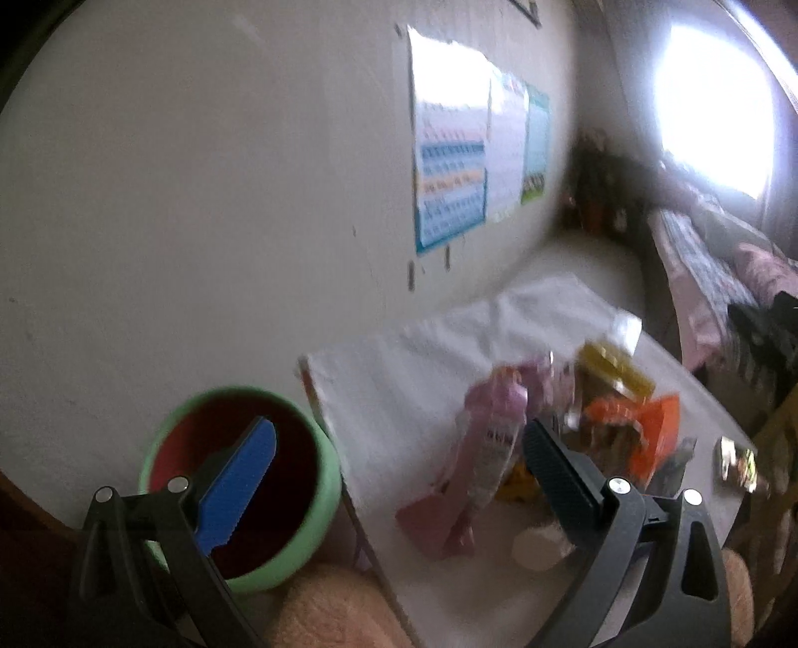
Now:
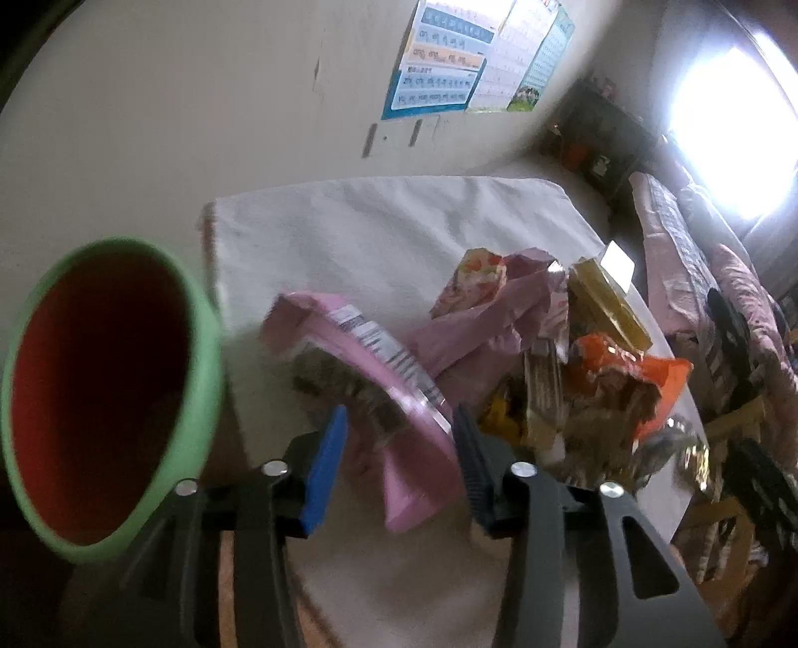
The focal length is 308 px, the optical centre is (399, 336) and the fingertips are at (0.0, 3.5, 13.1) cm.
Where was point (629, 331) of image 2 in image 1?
[632, 386]
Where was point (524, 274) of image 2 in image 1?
[527, 376]
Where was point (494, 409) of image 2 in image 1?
[518, 471]
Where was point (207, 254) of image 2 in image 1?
[311, 396]
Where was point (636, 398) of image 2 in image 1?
[619, 439]
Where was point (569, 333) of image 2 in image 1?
[582, 404]
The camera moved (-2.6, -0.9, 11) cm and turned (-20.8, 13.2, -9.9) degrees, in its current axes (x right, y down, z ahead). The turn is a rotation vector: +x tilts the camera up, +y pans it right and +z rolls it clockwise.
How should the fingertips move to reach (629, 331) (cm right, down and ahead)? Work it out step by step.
Same point in image 1: (632, 386)
Lens distortion: noticeable, but triangulation still works here
With the camera's turn undone = (632, 386) rotated by (20.8, -13.2, 9.9) degrees = (533, 303)
Disparity in x = 533 − 629 = -96 px
Pixels from centre = 533 − 399 = 134 px
Depth = (focal length × move right − pixels from centre × move ahead) / disparity = (308 × (-2.6) − 134 × 11) / (-96) = (-800.8 − 1474) / (-96) = -2274.8 / (-96) = 23.7 cm
Right of the camera ≈ 22.4 cm
Down from the camera ≈ -0.5 cm
From the fingertips = (right, down, depth) − fingertips = (22.4, -0.5, 23.7) − (0.0, 3.5, 13.1) = (22.4, -4.0, 10.6) cm
Would closing now pinch that exact spot? no
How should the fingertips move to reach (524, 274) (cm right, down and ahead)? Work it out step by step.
Same point in image 1: (527, 376)
Lens distortion: small
With the camera's turn undone = (527, 376) rotated by (20.8, -13.2, 9.9) degrees = (452, 278)
Disparity in x = 452 − 524 = -72 px
Pixels from centre = 452 − 399 = 53 px
Depth = (focal length × move right − pixels from centre × move ahead) / disparity = (308 × (-2.6) − 53 × 11) / (-72) = (-800.8 − 583) / (-72) = -1383.8 / (-72) = 19.2 cm
Right of the camera ≈ 8.5 cm
Down from the camera ≈ -4.1 cm
From the fingertips = (right, down, depth) − fingertips = (8.5, -4.1, 19.2) − (0.0, 3.5, 13.1) = (8.5, -7.6, 6.1) cm
Would closing now pinch that exact spot? no
